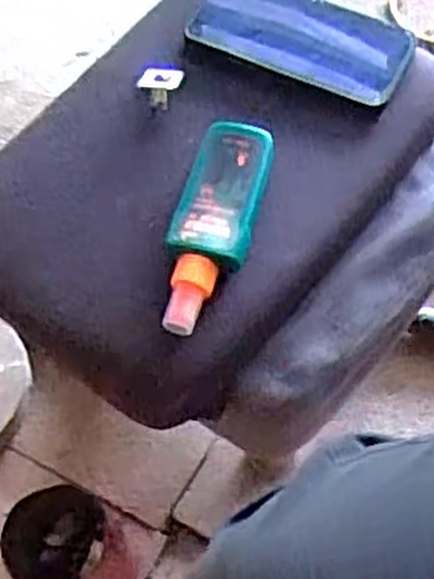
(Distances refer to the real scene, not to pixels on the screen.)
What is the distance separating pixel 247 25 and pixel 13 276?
0.829 ft

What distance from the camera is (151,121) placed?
1.987 feet

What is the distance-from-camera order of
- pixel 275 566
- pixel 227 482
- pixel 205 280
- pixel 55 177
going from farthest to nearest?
pixel 227 482
pixel 55 177
pixel 205 280
pixel 275 566

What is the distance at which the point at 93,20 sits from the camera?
3.312 ft

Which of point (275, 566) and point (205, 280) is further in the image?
point (205, 280)

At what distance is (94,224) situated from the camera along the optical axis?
1.922 feet

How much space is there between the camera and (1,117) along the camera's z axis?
971 mm

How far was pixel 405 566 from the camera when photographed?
315 mm

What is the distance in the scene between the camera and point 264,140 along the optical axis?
56.8cm

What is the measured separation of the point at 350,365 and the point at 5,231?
0.252 m

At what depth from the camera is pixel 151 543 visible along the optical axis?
0.754 metres

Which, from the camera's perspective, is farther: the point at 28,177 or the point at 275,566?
the point at 28,177

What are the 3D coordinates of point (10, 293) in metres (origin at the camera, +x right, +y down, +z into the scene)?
(-0.139, 0.003, 0.571)

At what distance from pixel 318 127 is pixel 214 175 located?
98 millimetres

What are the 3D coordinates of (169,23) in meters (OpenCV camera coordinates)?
(-0.035, -0.196, 0.633)

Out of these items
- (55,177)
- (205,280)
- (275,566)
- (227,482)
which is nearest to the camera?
(275,566)

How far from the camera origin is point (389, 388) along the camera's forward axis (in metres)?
0.795

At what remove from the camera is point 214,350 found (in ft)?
1.801

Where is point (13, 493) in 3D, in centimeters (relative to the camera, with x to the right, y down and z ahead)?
(-19.0, 19.2, 78.7)

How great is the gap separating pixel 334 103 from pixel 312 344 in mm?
178

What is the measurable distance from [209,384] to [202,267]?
78mm

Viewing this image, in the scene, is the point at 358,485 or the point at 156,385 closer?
the point at 358,485

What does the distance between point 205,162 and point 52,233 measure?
0.379 ft
